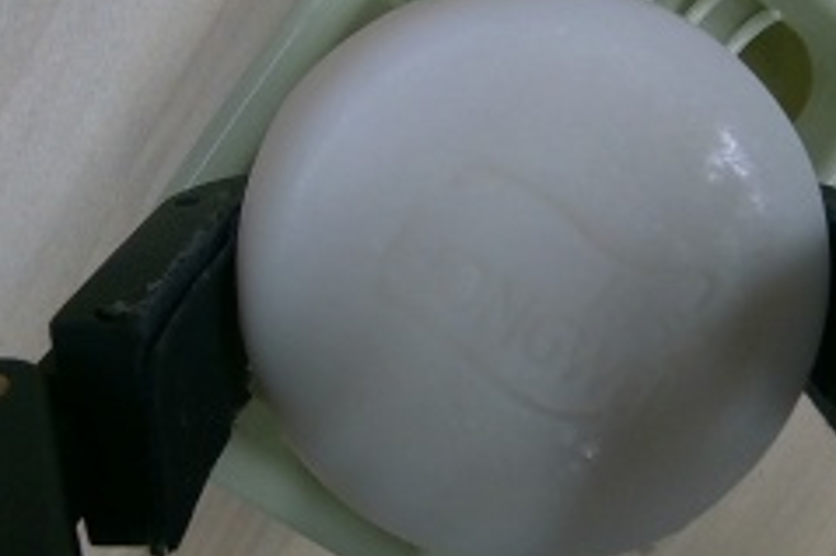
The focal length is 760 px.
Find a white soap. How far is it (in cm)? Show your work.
Position in the image: (533, 260)
Endpoints: (239, 274), (827, 274)
Apparent size = 827 - 239 = 588 px
True size ≈ 6.1 cm
Distance from the camera = focal length · true size / apparent size = 760 · 6.1 / 588 = 7.9 cm
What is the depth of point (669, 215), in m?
0.074
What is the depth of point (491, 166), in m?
0.074
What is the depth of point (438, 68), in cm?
7.4
